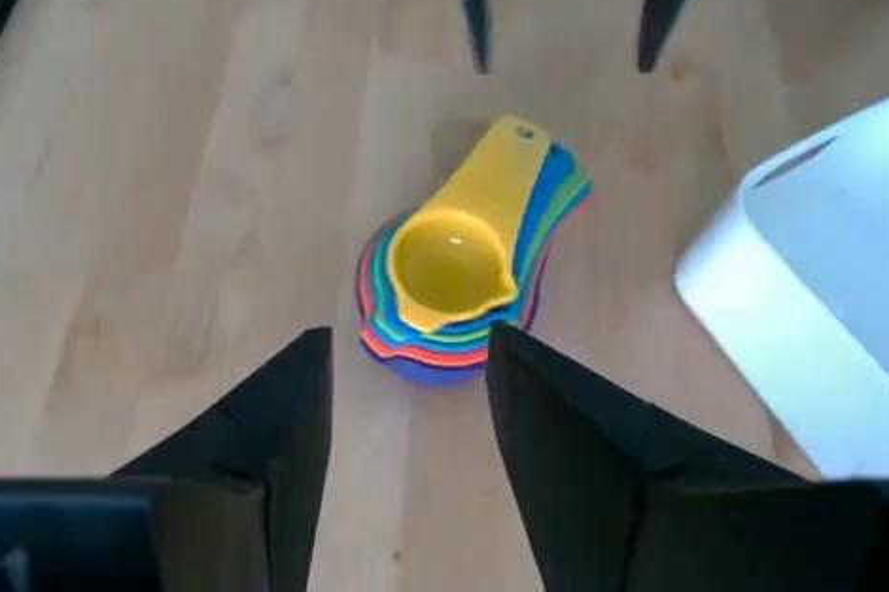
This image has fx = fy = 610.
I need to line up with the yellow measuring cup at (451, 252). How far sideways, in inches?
right 1.3 in
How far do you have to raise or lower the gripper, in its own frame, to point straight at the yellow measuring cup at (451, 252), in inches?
down 1.6 in
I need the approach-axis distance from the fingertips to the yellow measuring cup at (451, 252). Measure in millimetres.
about 174 mm
